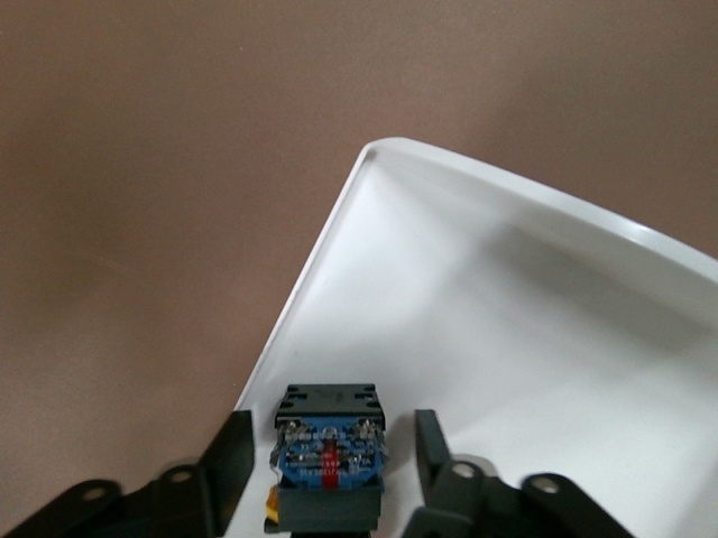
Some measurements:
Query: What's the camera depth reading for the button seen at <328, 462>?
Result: 126 millimeters
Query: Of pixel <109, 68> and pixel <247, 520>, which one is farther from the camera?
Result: pixel <109, 68>
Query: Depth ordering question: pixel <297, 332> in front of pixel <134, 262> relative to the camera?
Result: yes
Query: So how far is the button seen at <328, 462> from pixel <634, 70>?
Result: 320 millimeters
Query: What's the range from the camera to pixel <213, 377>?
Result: 306 millimeters
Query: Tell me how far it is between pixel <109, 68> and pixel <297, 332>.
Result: 245 millimeters
